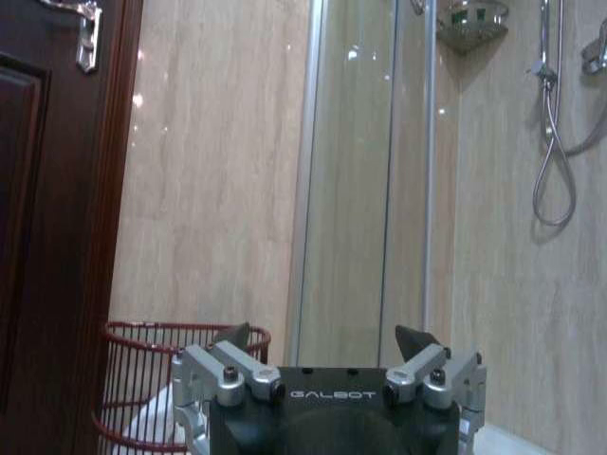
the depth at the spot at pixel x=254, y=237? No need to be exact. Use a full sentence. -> Along the camera's viewing axis, the spot at pixel x=254, y=237 is 91 centimetres out.
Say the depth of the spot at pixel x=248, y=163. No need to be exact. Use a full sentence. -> The distance from the camera to the spot at pixel x=248, y=163 is 92 centimetres.
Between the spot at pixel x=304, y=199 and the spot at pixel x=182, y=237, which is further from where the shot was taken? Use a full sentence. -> In terms of distance to the camera, between the spot at pixel x=182, y=237 and the spot at pixel x=304, y=199 the larger belongs to the spot at pixel x=304, y=199.
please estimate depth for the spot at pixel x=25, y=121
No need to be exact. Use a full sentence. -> From where the picture was taken, the spot at pixel x=25, y=121 is about 73 centimetres away.
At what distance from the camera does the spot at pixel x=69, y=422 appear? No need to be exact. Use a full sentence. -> The camera sees the spot at pixel x=69, y=422 at a depth of 69 centimetres.
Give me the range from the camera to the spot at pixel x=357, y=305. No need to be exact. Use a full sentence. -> The spot at pixel x=357, y=305 has a depth from the camera of 74 centimetres.
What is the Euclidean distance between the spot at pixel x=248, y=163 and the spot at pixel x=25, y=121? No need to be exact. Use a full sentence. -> As the crow flies, the spot at pixel x=248, y=163 to the spot at pixel x=25, y=121 is 54 centimetres.
